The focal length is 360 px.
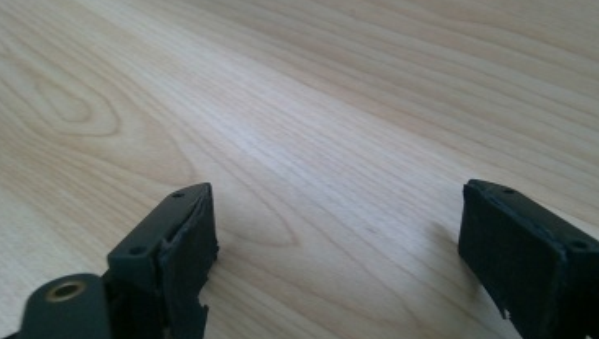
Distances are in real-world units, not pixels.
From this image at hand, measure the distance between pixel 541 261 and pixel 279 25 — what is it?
0.133m

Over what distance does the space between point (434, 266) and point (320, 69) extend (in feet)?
0.277

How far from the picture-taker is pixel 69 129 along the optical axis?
0.427 feet

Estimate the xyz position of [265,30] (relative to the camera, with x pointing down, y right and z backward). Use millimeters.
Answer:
(-60, -15, -154)

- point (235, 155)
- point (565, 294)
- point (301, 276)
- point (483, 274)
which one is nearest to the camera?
point (565, 294)

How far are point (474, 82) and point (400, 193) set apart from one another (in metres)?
0.059

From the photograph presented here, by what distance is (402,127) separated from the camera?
4.95 inches

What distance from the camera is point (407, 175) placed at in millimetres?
116

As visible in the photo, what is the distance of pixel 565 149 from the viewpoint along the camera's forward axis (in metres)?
0.119

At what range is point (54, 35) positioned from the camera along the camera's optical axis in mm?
156

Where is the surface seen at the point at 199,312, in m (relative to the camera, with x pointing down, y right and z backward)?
(0.033, -0.023, -0.081)

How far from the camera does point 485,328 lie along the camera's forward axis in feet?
0.305

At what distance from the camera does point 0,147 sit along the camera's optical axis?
12.8cm

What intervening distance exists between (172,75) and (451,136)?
0.355ft

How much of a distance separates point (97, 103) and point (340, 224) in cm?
10.2

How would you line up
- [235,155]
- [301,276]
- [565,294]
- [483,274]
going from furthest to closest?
1. [235,155]
2. [301,276]
3. [483,274]
4. [565,294]

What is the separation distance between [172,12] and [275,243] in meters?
0.119

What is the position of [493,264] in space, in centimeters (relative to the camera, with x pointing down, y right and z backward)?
(2.1, 4.2, -7.5)

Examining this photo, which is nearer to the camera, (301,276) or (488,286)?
(488,286)

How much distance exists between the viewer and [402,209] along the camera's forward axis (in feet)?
0.363

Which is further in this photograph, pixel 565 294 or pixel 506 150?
pixel 506 150

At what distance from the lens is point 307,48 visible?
147mm

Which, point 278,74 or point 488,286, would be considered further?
point 278,74
